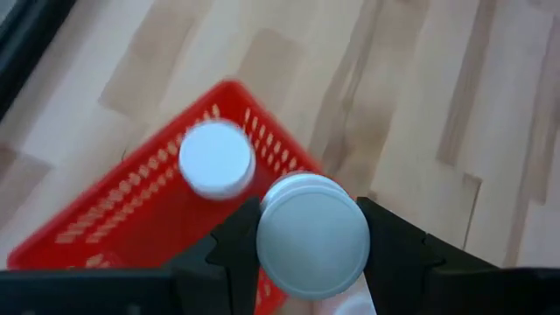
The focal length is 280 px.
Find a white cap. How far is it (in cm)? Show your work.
Pixel: (216, 154)
Opposite edges: (198, 124), (234, 196)
Apparent span = sqrt((234 - 198)^2 + (196 - 124)^2) = 80 px
Actual span: about 4.1 cm
Distance = focal length * actual span / apparent span = 280 * 4.1 / 80 = 14.3 cm
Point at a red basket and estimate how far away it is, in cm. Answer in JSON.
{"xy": [138, 217], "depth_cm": 20.0}
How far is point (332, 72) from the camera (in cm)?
23.4
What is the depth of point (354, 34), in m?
0.24
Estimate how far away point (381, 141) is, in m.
0.23
